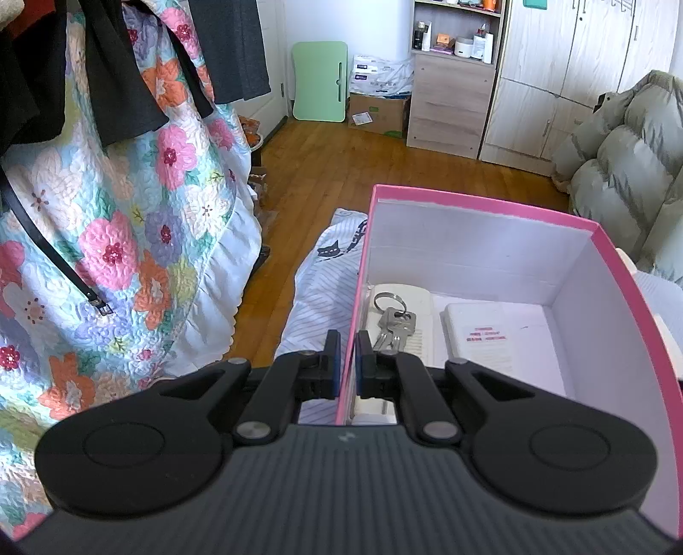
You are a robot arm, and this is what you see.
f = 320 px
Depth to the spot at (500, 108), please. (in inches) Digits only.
59.0
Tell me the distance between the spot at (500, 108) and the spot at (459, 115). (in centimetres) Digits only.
25.2
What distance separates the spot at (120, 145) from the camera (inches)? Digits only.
21.4
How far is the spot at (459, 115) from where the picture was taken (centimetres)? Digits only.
162.0
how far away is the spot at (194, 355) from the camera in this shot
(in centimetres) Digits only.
84.6
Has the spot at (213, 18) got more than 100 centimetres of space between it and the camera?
no
